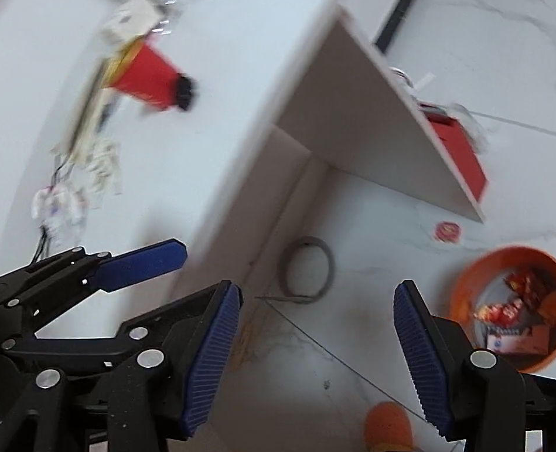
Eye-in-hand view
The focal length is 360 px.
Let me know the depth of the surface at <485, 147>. Roughly 31.7 in
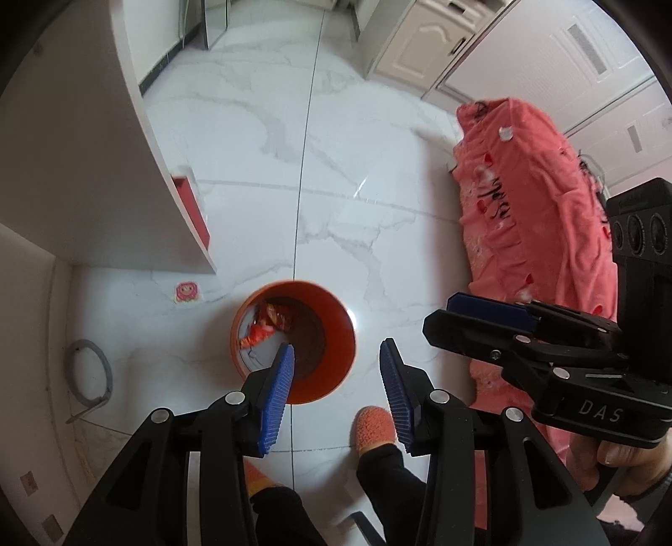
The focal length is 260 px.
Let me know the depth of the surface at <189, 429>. Roughly 2.6 in
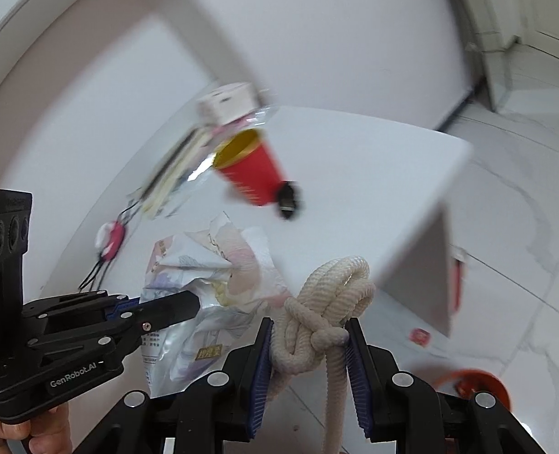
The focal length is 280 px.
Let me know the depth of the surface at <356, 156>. Roughly 12.2 in
